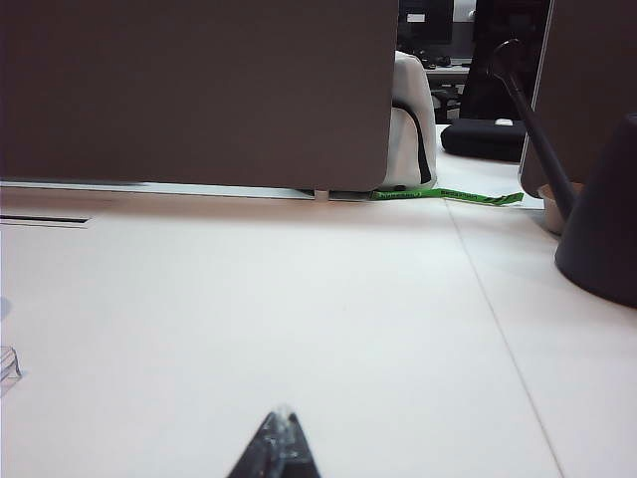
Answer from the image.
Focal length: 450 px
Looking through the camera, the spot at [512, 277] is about 19.9 inches away.
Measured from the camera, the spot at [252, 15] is 24.1 inches away.
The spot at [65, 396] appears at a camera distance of 13.0 inches.
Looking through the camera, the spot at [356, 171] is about 27.3 inches away.
